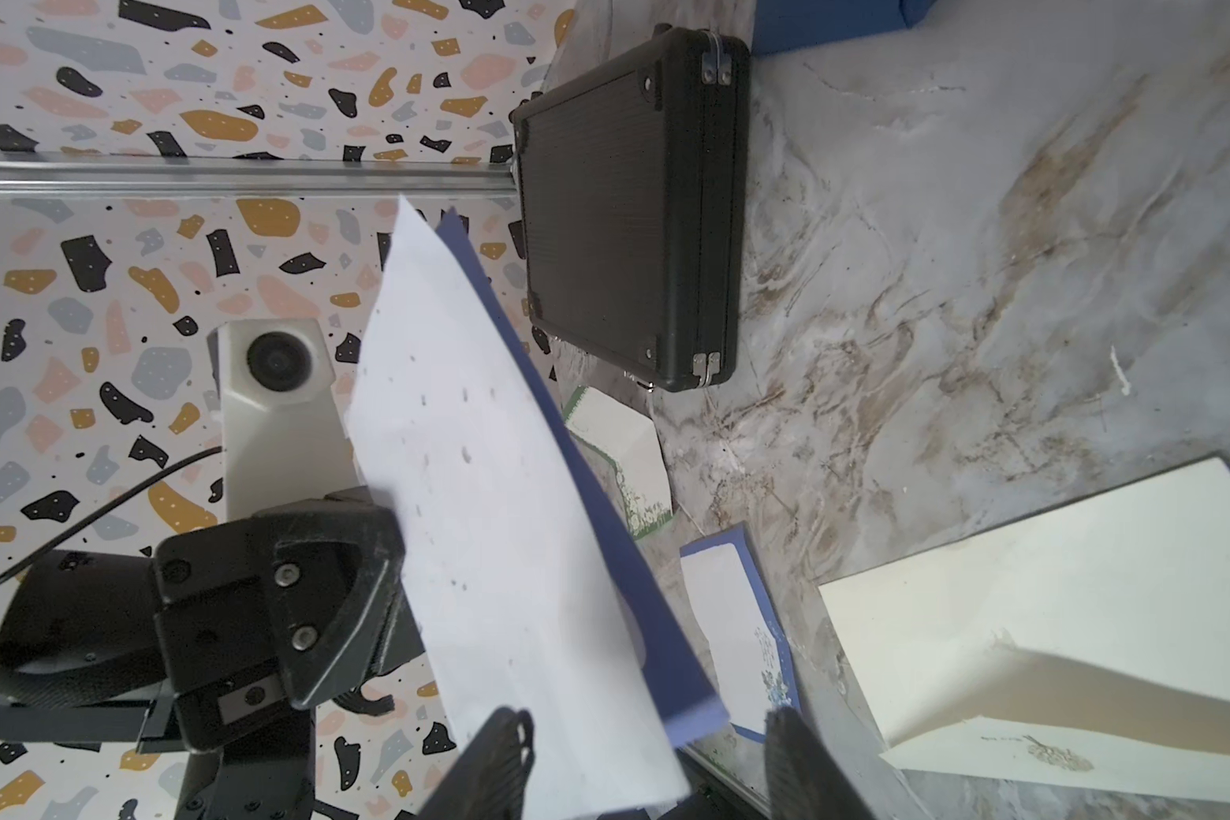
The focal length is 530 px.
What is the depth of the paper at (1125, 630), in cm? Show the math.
Real size ≈ 13.0 cm
Opposite edges: (1109, 789), (1141, 482)
Size in pixels = sqrt((1141 - 1109)^2 + (789 - 482)^2) = 309 px
Distance = focal length * real size / size in pixels = 530 * 13.0 / 309 = 22.3 cm
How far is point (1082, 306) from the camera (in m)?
0.208
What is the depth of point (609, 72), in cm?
36.2
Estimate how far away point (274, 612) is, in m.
0.182
